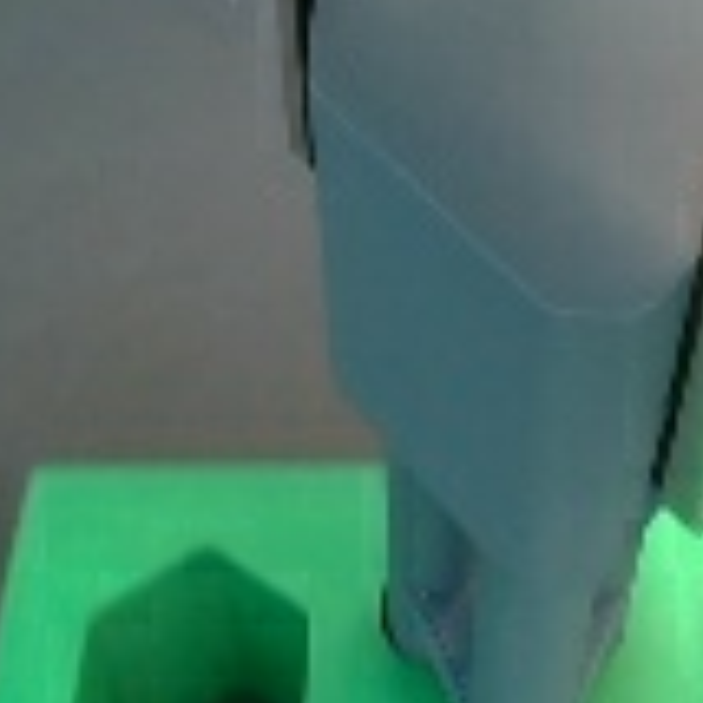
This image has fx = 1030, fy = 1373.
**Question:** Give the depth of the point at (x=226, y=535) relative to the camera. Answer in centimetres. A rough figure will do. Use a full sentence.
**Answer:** The estimated depth of the point at (x=226, y=535) from the camera is 23 cm.

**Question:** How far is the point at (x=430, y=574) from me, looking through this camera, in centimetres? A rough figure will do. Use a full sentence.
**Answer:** The estimated depth of the point at (x=430, y=574) from the camera is 20 cm.

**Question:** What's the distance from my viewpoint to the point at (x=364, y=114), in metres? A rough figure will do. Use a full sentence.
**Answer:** The range from the camera to the point at (x=364, y=114) is 0.13 m.

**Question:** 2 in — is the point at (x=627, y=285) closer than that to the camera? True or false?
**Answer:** False.

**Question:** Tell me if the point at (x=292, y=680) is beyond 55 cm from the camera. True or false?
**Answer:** False.

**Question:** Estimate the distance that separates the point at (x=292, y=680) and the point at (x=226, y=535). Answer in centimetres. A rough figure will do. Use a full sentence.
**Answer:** The distance of the point at (x=292, y=680) from the point at (x=226, y=535) is about 3 cm.

